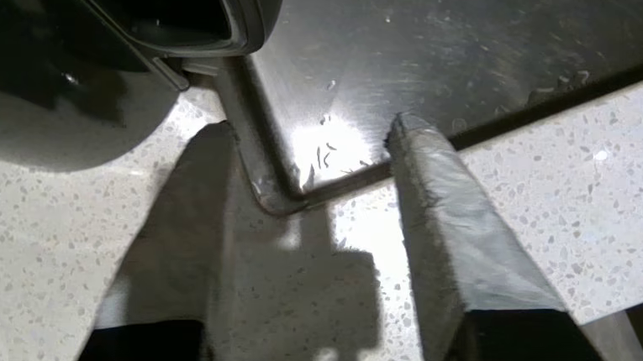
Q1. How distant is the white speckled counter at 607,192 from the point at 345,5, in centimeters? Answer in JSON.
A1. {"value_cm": 33}

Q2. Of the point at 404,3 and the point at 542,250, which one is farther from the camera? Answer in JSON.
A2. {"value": "point at 404,3"}

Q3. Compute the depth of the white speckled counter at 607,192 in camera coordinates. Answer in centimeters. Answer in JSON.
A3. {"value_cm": 29}

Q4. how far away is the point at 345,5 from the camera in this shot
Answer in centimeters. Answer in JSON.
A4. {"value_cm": 53}

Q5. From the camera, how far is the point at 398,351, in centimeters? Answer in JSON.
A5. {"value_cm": 28}

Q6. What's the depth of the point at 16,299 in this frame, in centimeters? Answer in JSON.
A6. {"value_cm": 28}

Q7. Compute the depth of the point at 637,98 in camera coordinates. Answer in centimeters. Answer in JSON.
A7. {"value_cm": 29}

